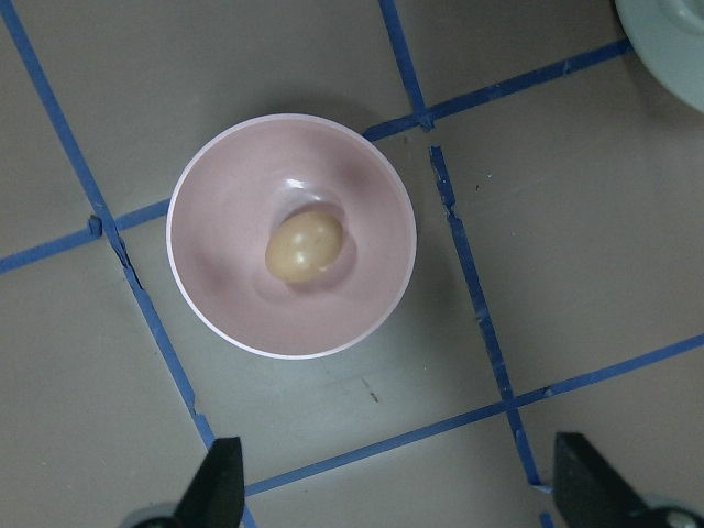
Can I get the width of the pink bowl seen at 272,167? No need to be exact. 0.15 metres
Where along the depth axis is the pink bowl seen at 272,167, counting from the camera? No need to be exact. 0.34 metres
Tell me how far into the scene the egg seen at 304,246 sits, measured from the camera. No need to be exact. 0.33 metres
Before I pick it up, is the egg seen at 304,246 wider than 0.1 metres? no
